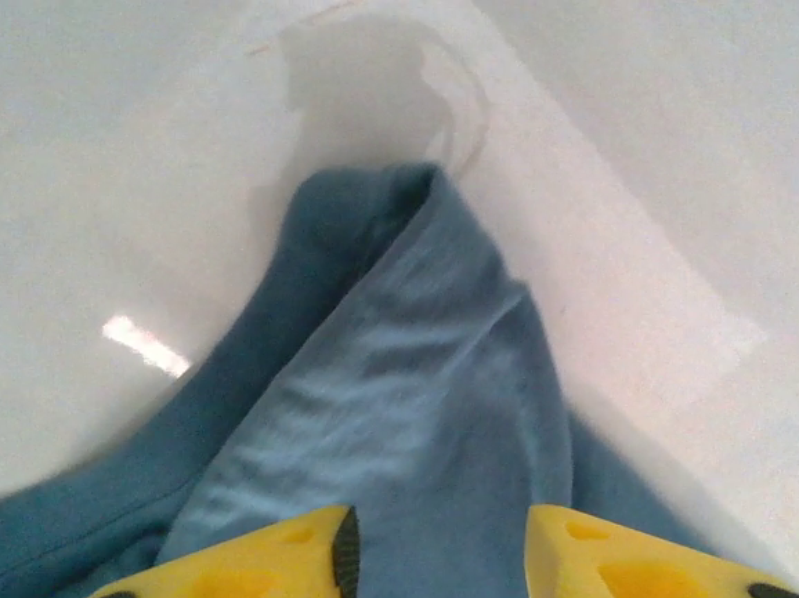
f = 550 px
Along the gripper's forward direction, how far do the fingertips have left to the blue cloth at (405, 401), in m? 0.039
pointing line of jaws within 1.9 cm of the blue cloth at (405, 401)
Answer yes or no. yes
